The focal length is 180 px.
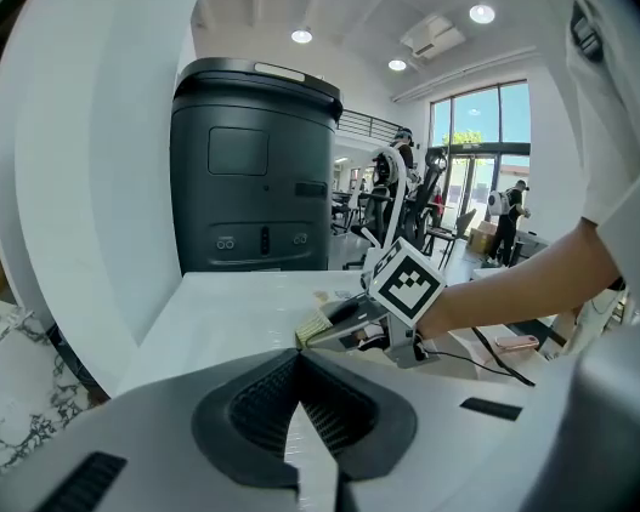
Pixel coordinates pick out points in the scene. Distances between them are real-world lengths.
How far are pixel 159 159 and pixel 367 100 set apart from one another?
20.498 feet

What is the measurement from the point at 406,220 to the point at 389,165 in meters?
0.862

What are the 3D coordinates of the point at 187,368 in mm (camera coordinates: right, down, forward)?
(-180, 157, 191)

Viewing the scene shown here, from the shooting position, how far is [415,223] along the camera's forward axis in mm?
1304

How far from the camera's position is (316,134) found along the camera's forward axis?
48.3cm

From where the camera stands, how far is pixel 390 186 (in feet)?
6.085

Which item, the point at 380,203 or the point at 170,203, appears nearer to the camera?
the point at 170,203

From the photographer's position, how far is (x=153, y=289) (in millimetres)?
254

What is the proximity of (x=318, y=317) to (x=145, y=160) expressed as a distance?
1.274 feet

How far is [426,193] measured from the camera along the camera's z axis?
1.184 metres

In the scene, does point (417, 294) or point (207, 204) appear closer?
point (417, 294)

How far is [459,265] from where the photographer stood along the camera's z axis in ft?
8.165

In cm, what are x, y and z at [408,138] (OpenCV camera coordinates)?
(102.7, -132.5, 181.0)

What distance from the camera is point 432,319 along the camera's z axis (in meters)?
0.199

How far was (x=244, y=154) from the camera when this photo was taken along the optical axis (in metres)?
0.406

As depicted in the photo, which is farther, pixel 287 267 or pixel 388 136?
pixel 388 136

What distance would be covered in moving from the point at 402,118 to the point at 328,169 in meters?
6.398

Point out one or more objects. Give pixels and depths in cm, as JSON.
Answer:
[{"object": "large black bin", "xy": [251, 166], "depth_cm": 42.6}]
